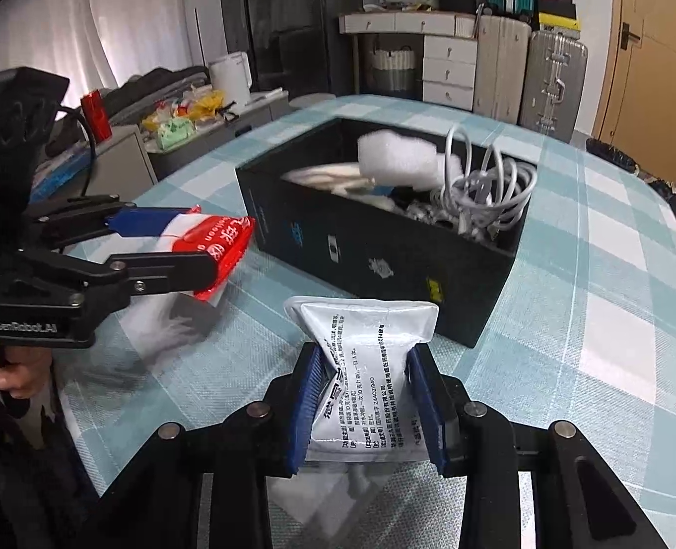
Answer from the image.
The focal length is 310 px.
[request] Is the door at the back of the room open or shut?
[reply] The wooden door at the back looks shut.
[request] Find which of pixel x=222, y=163 and the open black box at pixel x=376, y=252 lies farther from the camera. Answer in a sentence.
[reply] Of pixel x=222, y=163 and the open black box at pixel x=376, y=252, the more remote from the camera is pixel x=222, y=163.
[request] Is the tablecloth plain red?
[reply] No, it has a blue-green and white checked pattern.
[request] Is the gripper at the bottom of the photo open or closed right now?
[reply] Closed around a white packet
[request] How far is the open black box at pixel x=376, y=252 located from pixel x=263, y=99? Answer in a sentence.
[reply] The distance of the open black box at pixel x=376, y=252 from pixel x=263, y=99 is about 44.3 inches.
